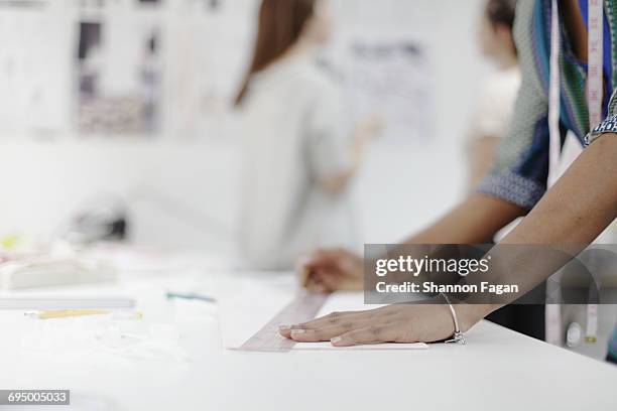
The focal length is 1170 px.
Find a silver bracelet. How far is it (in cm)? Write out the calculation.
Location: (457, 328)
Edges: (447, 295), (460, 344)
Size in the image = √((460 − 447)² + (344 − 295)²) = 51 px
Actual size ≈ 5.2 cm
Distance = focal length × actual size ÷ size in the image = 1170 × 5.2 ÷ 51 = 119.3 cm
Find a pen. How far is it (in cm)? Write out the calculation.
Location: (83, 313)
Edges: (25, 313), (142, 314)
Size in the image = √((142 − 25)² + (314 − 313)²) = 117 px
Actual size ≈ 12.5 cm
Distance = focal length × actual size ÷ size in the image = 1170 × 12.5 ÷ 117 = 125.0 cm
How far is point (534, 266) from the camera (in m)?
1.216
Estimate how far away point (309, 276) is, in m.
1.639
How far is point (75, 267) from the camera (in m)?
1.644
